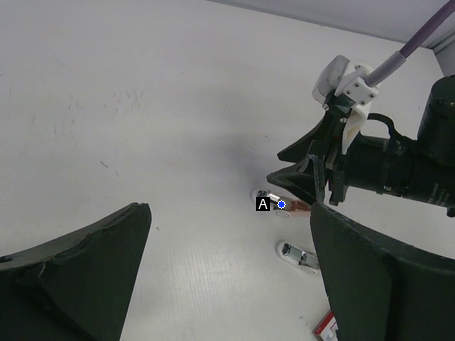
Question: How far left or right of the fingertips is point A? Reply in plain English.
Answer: Around 7.9 centimeters right.

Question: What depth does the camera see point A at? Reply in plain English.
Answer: That's 42.6 centimeters.

